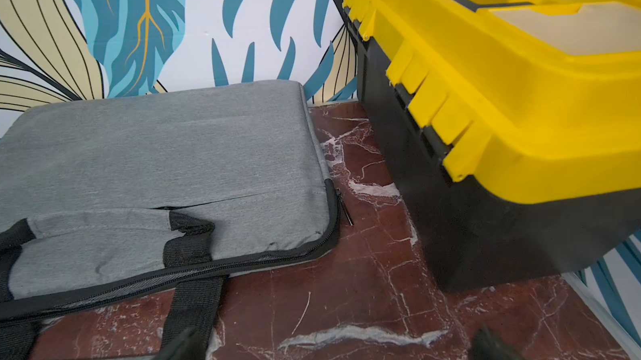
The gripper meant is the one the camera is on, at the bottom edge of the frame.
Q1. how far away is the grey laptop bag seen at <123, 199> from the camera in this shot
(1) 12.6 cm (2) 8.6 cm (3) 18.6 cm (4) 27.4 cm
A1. (4)

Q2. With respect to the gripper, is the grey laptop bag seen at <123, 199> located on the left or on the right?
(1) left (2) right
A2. (1)

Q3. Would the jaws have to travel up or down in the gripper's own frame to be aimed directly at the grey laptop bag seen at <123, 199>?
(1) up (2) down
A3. (2)

